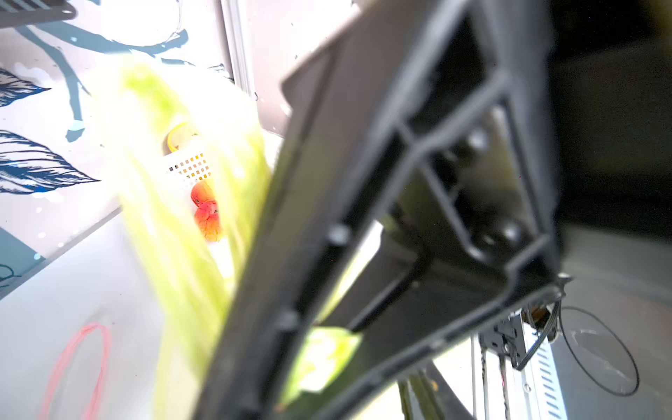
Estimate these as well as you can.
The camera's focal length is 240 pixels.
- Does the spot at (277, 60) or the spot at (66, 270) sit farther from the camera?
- The spot at (277, 60).
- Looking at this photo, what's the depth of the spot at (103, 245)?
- Roughly 0.432 m.
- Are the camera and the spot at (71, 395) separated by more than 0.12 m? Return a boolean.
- True
